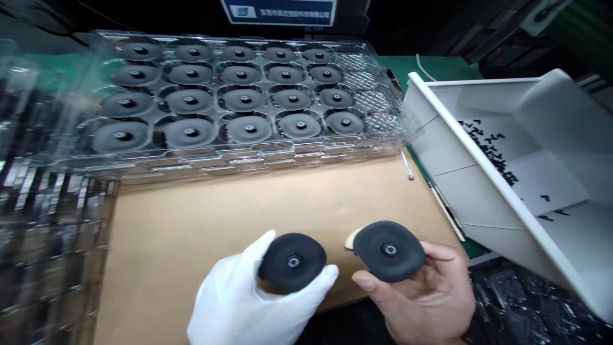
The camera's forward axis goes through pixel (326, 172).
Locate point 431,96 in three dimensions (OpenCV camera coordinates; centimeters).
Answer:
(17.1, -16.4, 25.1)

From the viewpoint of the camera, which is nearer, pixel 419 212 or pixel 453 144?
pixel 453 144

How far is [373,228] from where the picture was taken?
152mm

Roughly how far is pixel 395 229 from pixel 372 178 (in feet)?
0.530

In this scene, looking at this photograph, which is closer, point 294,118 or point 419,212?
point 294,118

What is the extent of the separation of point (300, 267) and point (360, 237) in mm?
69

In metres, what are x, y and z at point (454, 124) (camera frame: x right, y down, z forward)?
(0.194, -0.094, 0.232)

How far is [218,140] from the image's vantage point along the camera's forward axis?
0.681 feet

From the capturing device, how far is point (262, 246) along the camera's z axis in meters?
0.140

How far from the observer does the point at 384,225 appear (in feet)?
0.501

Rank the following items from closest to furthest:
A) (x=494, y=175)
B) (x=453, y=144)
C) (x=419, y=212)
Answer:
(x=494, y=175) → (x=453, y=144) → (x=419, y=212)

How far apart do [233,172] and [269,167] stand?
6.1 cm

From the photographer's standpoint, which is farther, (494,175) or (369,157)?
(369,157)

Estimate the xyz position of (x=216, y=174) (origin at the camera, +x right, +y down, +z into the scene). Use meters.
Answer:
(-0.186, 0.007, 0.261)

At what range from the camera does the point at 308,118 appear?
0.242m

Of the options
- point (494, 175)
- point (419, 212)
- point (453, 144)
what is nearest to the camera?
point (494, 175)

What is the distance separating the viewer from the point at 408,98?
30.1cm

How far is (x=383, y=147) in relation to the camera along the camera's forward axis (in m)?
0.290

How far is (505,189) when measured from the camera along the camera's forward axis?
0.198 metres

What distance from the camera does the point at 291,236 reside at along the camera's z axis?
0.154 m

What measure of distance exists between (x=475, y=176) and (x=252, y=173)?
0.356 metres

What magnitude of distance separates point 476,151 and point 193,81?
44.2 centimetres

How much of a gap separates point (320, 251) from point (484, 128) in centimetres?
53.4
